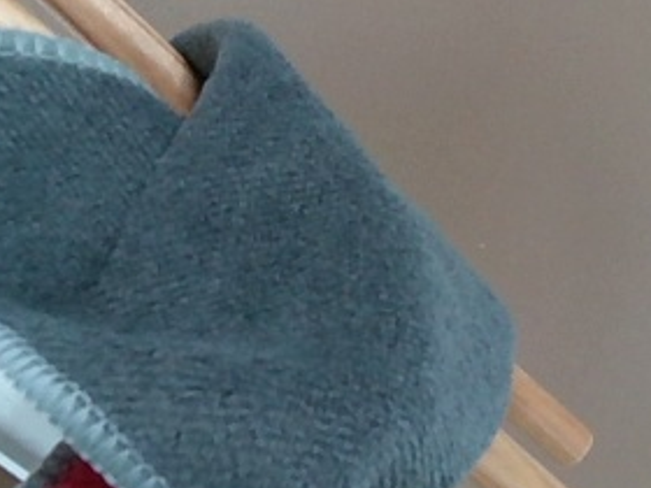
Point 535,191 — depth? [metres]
About 0.450 metres.
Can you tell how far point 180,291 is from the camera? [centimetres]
About 17.7 centimetres.
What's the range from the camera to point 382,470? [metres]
About 0.151 metres.
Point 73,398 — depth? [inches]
About 5.6 inches.
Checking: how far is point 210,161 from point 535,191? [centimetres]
About 29.0 centimetres.
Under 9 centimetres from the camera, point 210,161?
No.
